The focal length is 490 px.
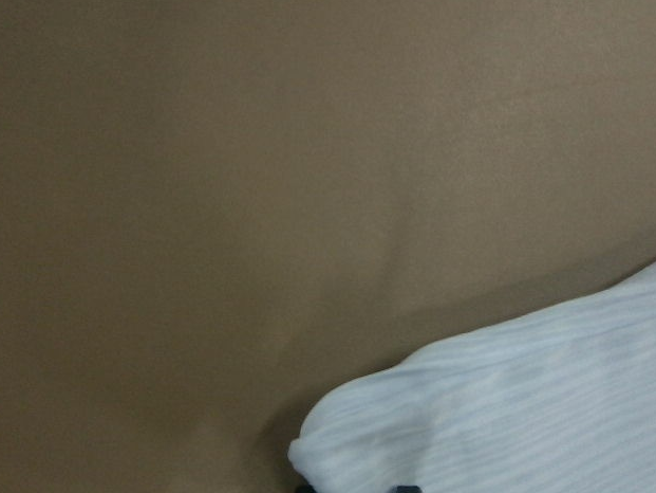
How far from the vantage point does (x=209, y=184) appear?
0.158 metres

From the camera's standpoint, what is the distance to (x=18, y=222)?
143 mm

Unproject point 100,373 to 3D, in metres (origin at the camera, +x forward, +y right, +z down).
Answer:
(0.146, -0.068, 0.038)

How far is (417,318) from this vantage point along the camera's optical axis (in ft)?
0.564

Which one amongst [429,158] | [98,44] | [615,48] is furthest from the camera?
[615,48]

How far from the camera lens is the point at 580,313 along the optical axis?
0.174 meters

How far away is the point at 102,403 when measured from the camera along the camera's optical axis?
5.72 inches

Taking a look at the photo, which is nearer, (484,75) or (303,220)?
(303,220)

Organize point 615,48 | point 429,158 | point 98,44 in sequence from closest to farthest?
point 98,44, point 429,158, point 615,48

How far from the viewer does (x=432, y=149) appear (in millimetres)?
178

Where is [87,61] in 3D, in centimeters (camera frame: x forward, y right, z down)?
(15.1, -7.4, -5.7)

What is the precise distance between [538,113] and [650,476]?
0.141 m

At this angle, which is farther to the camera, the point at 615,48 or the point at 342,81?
the point at 615,48

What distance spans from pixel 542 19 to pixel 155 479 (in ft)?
0.702

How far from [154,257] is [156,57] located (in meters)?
0.063

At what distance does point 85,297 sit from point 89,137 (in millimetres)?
49

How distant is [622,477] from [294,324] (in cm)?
13.2

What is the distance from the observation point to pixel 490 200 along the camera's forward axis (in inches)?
7.18

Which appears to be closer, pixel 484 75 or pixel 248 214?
pixel 248 214

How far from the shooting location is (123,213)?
0.150 m

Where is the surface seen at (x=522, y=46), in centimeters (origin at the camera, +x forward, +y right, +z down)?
(19.0, 7.5, -7.7)

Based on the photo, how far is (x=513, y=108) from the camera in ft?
0.614

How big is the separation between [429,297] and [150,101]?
0.113m
